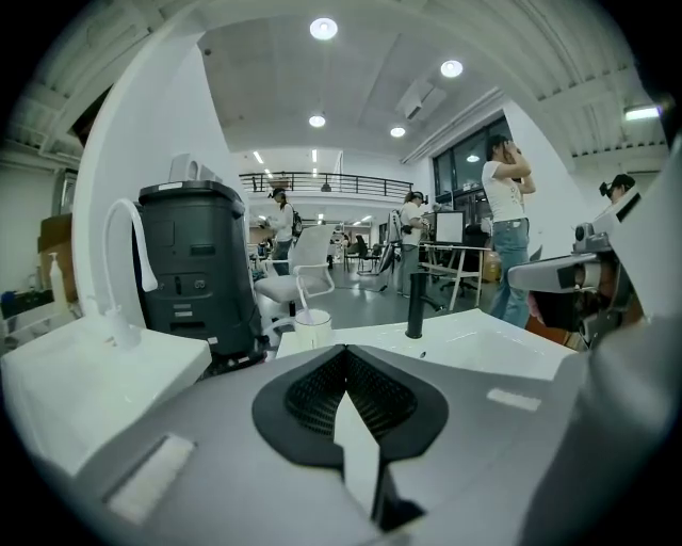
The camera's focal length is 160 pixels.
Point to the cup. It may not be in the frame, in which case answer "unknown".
312,327
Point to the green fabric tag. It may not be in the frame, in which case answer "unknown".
unknown
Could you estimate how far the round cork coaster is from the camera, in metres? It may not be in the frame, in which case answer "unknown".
unknown
